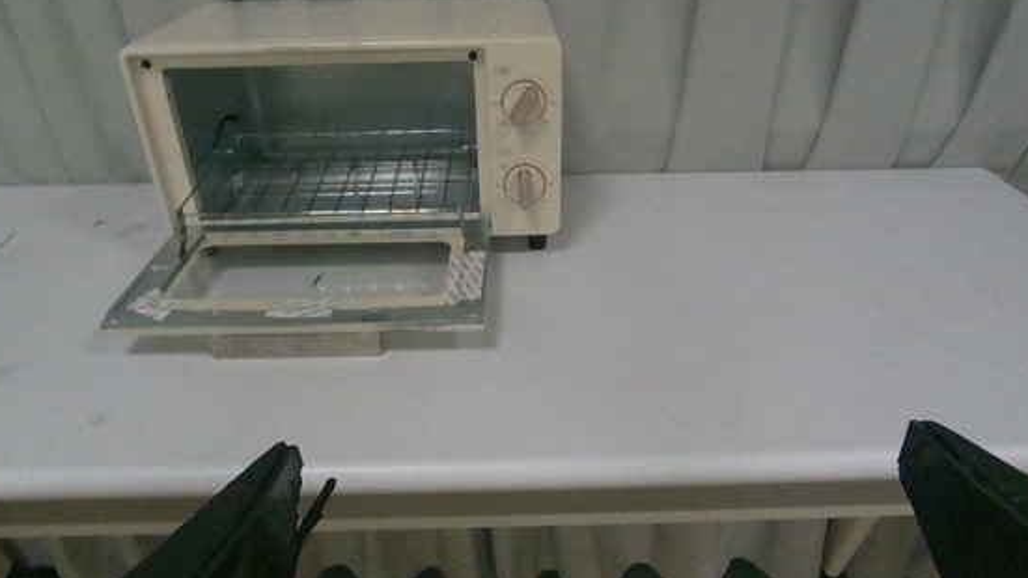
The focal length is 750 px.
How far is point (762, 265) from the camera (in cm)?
69.1
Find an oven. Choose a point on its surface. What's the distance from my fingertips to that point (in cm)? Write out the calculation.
Where the fingertips would meet: at (570, 447), depth: about 10.0 cm
Oven: at (344, 150), depth: about 79.4 cm
Ahead = object depth - fingertip depth = 79.4 - 10.0 = 69.4 cm
Right of the fingertips: about -18.8 cm
Down from the fingertips: about -16.3 cm
Straight-line distance = sqrt(ahead^2 + right^2 + down^2) = sqrt(69.4^2 + (-18.8)^2 + (-16.3)^2) = 73.7 cm
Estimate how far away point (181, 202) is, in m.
0.644
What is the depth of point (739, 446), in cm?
47.1
